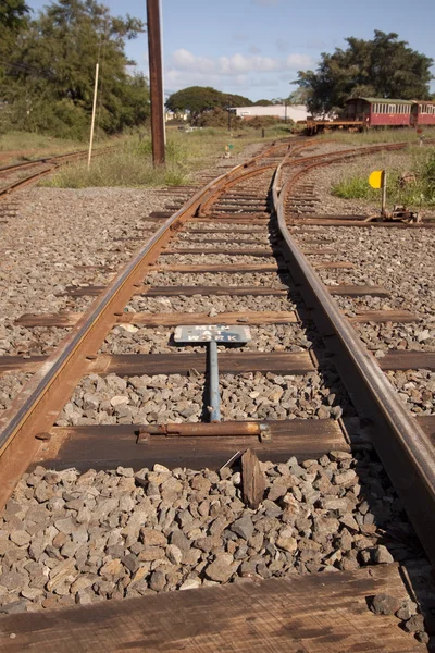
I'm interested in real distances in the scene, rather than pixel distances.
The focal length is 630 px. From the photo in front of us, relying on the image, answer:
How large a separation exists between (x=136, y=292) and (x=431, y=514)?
307 cm

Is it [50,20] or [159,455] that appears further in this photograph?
[50,20]

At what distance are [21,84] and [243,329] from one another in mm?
43071

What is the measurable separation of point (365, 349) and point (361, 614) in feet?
5.69

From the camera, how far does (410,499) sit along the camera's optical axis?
1.95 m

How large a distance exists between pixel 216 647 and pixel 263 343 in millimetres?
2176

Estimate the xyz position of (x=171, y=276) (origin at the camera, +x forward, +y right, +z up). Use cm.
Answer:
(504, -37, 40)

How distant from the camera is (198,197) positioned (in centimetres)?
920

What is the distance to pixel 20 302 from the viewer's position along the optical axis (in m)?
4.38

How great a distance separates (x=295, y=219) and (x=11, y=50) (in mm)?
41362

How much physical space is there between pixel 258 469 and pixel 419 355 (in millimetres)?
1432

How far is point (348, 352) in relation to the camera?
9.98 ft

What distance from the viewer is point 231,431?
2.40 meters

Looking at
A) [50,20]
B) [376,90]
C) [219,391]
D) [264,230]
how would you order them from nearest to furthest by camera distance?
[219,391] → [264,230] → [50,20] → [376,90]

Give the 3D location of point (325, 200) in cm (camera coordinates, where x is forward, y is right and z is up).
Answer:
(1001, 172, 199)

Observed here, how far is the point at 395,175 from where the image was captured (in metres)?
12.1

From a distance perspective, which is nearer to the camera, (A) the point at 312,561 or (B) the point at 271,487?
(A) the point at 312,561

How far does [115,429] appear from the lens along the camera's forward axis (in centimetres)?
246

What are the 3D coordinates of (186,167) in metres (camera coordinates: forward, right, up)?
(15.78, -0.78, 3.99)

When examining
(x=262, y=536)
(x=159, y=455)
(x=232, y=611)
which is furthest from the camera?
(x=159, y=455)

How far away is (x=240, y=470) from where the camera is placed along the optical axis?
2.21m

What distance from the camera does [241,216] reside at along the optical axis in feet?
26.6

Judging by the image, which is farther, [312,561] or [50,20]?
[50,20]
